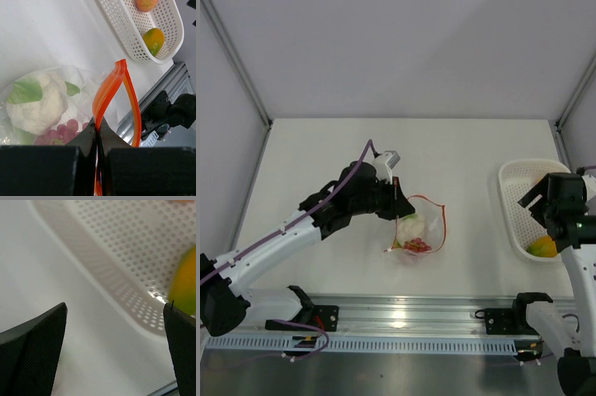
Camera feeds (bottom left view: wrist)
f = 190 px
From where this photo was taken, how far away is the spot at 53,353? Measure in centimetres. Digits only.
13.7
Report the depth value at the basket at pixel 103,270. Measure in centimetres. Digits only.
30.0
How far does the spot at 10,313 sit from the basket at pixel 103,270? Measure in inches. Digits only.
10.9
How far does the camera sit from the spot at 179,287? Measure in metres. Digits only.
0.248
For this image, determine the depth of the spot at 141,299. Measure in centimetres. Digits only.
30.6
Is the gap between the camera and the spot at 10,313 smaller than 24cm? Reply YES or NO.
NO
